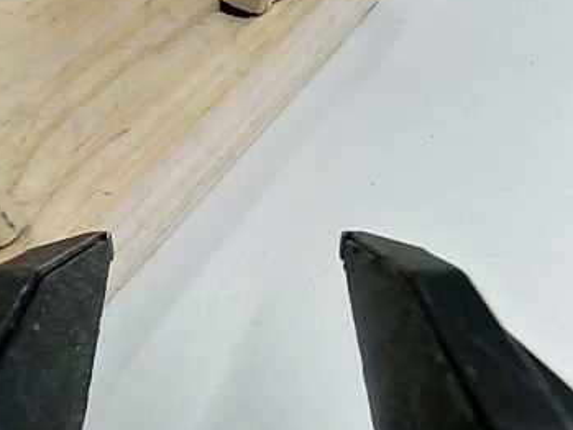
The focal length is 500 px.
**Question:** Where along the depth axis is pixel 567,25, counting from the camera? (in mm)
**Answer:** About 211 mm.

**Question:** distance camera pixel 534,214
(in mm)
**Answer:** About 155 mm.

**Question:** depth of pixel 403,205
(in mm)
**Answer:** About 156 mm.

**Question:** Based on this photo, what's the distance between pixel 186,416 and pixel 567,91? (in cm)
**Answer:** About 16.7 cm.

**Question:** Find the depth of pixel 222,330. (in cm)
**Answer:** About 13.2 cm.

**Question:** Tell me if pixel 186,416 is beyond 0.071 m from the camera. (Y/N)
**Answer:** Y.

